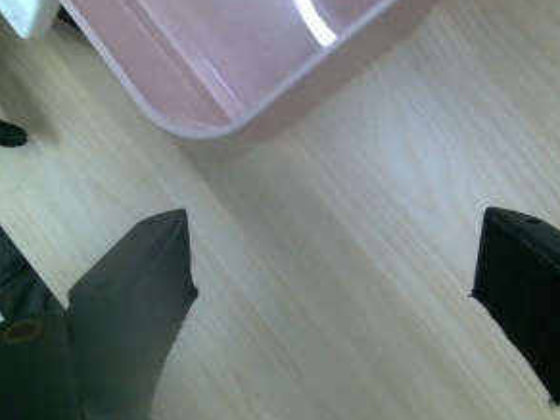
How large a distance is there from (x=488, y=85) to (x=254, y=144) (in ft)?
0.488

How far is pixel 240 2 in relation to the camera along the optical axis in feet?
0.845

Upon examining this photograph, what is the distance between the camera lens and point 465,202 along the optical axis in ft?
0.846

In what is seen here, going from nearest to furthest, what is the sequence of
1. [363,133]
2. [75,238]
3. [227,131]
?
[227,131] < [363,133] < [75,238]

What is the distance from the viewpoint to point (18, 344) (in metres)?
0.063

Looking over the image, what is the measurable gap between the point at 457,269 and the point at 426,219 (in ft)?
0.126

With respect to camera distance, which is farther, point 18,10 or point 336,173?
point 336,173

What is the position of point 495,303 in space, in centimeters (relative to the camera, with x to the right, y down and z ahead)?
(4.8, 2.1, 9.1)

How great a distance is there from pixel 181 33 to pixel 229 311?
7.20 inches

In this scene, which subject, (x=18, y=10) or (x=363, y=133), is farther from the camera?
(x=363, y=133)

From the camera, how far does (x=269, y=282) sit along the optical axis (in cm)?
27.8

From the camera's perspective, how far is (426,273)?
0.266 metres

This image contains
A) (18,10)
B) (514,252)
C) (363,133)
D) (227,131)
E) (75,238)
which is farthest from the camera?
(75,238)

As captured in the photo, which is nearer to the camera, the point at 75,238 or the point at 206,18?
the point at 206,18

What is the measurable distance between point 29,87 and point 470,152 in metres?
0.287

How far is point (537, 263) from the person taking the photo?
2.99 inches

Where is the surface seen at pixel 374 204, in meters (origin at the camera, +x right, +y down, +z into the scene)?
(0.061, -0.004, 0.264)

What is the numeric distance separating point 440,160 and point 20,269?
1.199 ft

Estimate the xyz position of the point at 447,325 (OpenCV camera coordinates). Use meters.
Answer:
(0.110, 0.076, 0.269)

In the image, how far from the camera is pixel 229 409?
0.961 feet

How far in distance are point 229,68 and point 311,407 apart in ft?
0.764

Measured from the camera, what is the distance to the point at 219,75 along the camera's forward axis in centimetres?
26.4

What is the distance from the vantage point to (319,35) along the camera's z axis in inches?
10.04
